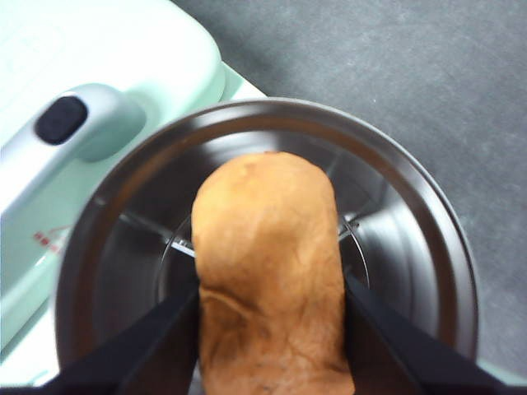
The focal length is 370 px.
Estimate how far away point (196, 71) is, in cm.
20.0
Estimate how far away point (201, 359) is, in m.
0.094
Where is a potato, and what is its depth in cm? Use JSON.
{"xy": [268, 263], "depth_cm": 8.8}
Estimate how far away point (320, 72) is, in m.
0.300
